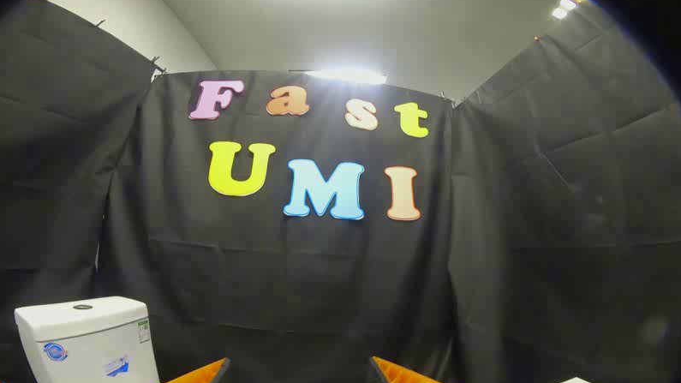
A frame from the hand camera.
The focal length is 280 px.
Operator: In this picture, how far from the camera is the point at (368, 314)? Use mm. Format: JSON
Robot: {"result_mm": 1130}
Operator: In this picture, how far from the camera is the point at (280, 347)? Use mm. Format: JSON
Robot: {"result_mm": 1030}
Operator: In this picture, how far from the camera is the point at (250, 201)? Use mm. Format: JSON
Robot: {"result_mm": 1219}
Operator: In this picture, how far from the camera is the point at (263, 260)? Use mm. Format: JSON
Robot: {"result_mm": 1146}
Operator: In this picture, how far from the camera is the point at (525, 175)? Use mm. Format: JSON
Robot: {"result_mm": 900}
Operator: In this picture, how far from the camera is the point at (510, 103)? Use mm. Format: JSON
Robot: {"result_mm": 1029}
Operator: What depth would a depth sensor at the camera report for the point at (330, 151)? Use mm. Format: JSON
Robot: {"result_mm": 1366}
Operator: Measure the straight-line distance from the point at (525, 175) to the point at (510, 103). Use mm. Format: JSON
Robot: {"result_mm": 423}
